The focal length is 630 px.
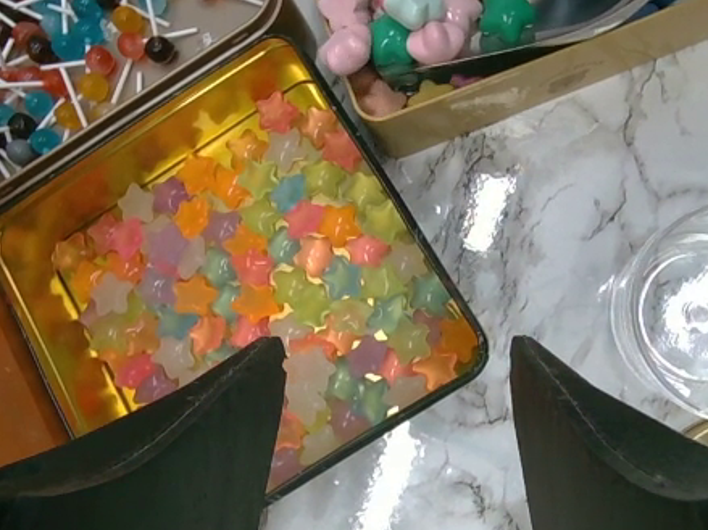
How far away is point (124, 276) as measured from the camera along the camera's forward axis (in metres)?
0.33

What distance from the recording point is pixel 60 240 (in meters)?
0.34

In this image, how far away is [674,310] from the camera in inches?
10.81

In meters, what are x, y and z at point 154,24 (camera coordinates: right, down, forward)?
(-0.105, -0.128, 0.347)

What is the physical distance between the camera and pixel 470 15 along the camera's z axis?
25.8 cm

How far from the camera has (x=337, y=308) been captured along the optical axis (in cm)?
29.9

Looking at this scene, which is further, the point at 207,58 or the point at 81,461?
the point at 207,58

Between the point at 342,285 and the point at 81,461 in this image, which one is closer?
the point at 81,461

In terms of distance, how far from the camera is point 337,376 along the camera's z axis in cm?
29.2

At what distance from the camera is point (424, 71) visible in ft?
0.87

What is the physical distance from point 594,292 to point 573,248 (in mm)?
23

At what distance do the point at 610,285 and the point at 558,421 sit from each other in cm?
20.8

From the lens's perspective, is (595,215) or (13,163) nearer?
(595,215)

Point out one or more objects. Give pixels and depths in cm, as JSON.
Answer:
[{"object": "lollipop candies", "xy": [60, 8], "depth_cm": 35.3}, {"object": "tiny star candies", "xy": [270, 266], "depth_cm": 31.0}]

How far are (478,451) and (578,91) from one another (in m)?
0.18

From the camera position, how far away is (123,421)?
9.7 centimetres

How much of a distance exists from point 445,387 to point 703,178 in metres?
0.16

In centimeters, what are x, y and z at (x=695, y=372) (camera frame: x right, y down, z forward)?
(15.4, 4.9, 26.9)
